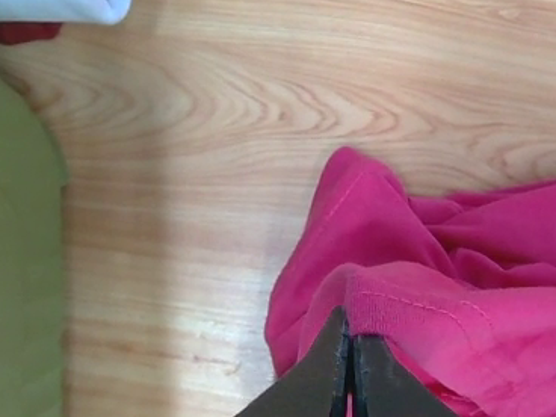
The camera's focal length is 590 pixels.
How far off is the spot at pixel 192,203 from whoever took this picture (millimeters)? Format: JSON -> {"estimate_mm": 302}
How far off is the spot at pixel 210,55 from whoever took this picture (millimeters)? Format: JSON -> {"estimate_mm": 302}
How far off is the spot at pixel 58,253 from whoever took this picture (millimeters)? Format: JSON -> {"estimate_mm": 285}
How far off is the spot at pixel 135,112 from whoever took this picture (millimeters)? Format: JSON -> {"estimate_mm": 307}
